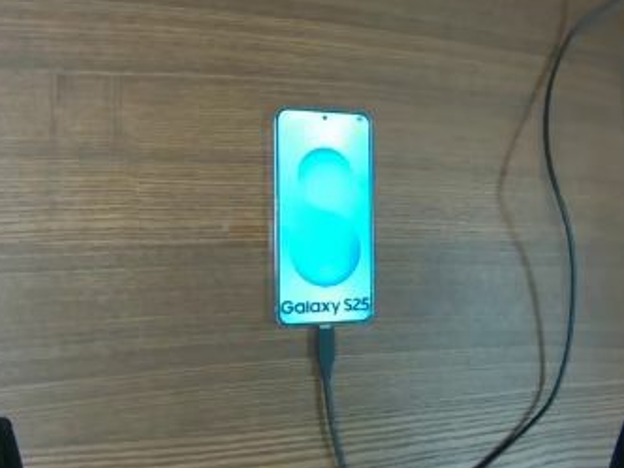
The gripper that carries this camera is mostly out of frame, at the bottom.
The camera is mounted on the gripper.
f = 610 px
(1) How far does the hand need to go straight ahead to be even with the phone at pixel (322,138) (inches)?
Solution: 13.2
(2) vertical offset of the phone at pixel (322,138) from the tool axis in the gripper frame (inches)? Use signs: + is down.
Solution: 2.1
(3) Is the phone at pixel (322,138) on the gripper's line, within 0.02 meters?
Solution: No.
